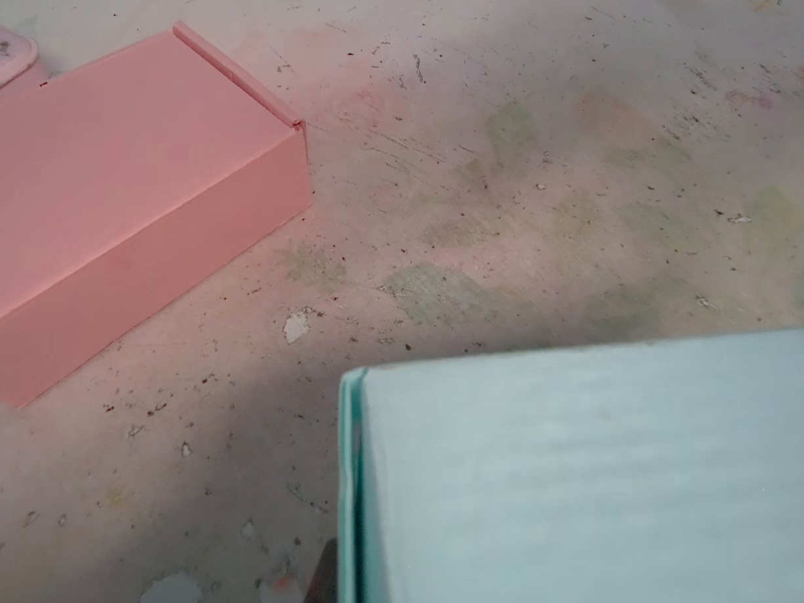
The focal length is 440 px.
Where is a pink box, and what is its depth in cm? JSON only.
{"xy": [51, 216], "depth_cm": 16.4}
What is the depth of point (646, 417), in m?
0.068
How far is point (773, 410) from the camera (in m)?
0.069
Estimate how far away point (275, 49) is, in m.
0.294
